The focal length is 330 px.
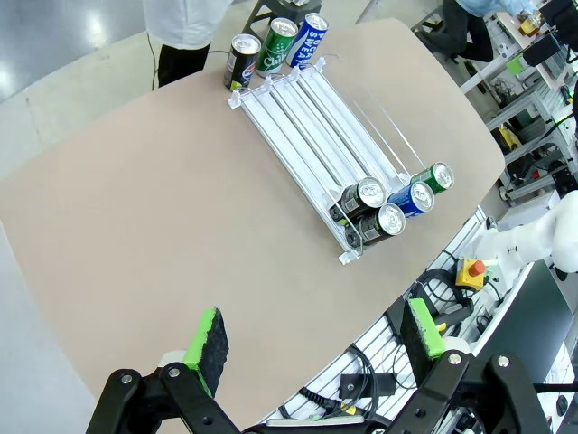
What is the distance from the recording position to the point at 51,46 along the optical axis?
1347mm

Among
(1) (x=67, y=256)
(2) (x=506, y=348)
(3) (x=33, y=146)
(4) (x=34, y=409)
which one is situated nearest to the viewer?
(1) (x=67, y=256)

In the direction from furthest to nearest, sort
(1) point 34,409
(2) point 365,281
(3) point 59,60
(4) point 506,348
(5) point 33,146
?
(3) point 59,60, (5) point 33,146, (1) point 34,409, (4) point 506,348, (2) point 365,281

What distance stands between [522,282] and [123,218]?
1127 mm

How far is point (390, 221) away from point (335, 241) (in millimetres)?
131

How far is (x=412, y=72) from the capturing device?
2.667 ft

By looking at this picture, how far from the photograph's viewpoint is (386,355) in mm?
730

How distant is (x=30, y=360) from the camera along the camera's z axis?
0.96 m

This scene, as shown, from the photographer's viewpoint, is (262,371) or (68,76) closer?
(262,371)

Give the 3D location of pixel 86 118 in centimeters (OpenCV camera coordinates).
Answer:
(-99.4, -50.3, 134.3)

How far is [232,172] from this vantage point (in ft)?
1.86

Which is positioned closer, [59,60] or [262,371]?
[262,371]

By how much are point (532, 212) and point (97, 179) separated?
232.5 centimetres

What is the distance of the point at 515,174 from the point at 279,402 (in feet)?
7.90

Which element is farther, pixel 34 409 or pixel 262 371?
pixel 34 409

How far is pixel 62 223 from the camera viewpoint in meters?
0.45

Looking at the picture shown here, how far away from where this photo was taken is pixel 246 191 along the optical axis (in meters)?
0.57

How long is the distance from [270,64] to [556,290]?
125.0cm

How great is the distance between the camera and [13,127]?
1192 mm

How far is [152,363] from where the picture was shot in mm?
447

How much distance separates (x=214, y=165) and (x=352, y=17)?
2.33m

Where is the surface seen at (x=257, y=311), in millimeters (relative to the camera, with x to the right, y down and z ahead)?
(-50, 148, 521)

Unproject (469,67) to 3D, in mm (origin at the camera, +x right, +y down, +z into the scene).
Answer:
(1712, -1452, 2523)
